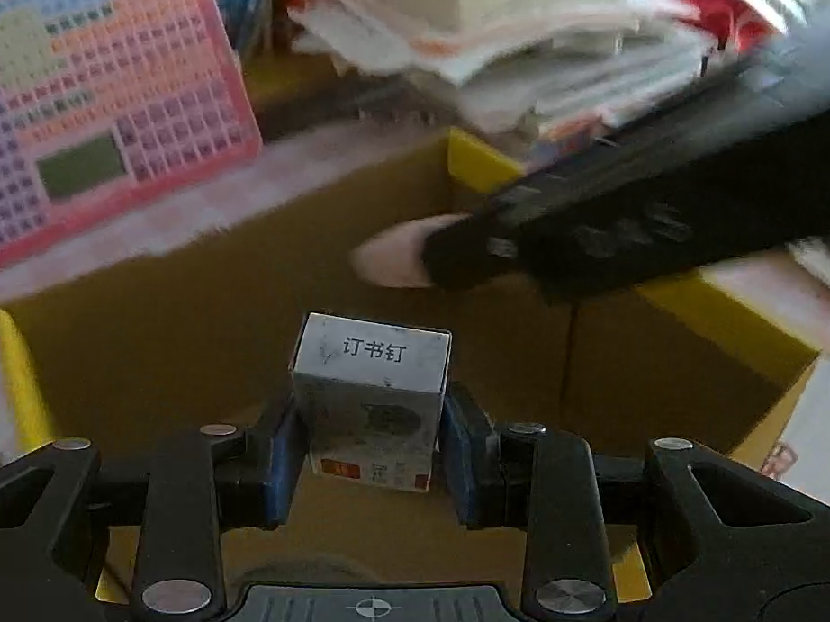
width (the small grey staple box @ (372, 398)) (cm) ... 2.8
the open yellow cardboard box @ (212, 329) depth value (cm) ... 31.6
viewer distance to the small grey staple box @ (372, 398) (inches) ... 4.9
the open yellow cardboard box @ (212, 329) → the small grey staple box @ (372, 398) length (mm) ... 207
